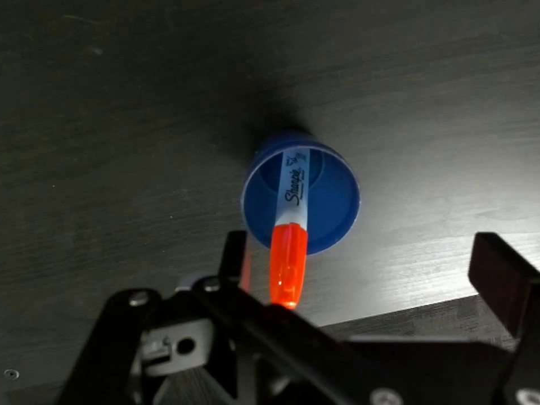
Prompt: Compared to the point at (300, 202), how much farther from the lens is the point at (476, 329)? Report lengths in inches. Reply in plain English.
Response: My estimate is 44.3 inches.

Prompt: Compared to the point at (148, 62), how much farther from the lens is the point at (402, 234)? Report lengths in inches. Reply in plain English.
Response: My estimate is 2.5 inches.

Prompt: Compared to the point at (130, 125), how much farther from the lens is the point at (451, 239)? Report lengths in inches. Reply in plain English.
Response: My estimate is 2.1 inches.

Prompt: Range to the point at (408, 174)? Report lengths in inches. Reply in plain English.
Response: The camera is 13.4 inches from the point at (408, 174).

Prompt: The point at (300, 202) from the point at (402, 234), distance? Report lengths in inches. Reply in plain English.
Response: Close to 5.3 inches.

